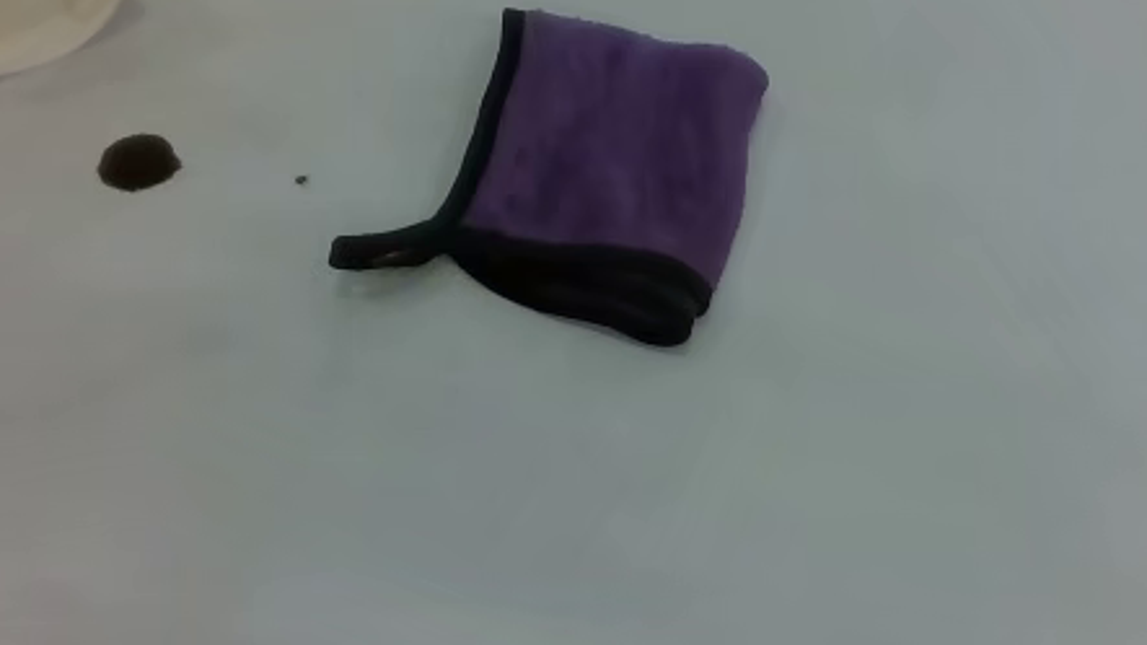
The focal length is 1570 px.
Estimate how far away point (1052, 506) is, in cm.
52.9
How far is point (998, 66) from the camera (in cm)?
63.5
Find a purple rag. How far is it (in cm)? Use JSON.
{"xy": [604, 167], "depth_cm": 57.5}
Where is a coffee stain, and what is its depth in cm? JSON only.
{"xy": [138, 164], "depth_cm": 57.6}
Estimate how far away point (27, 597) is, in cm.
48.5
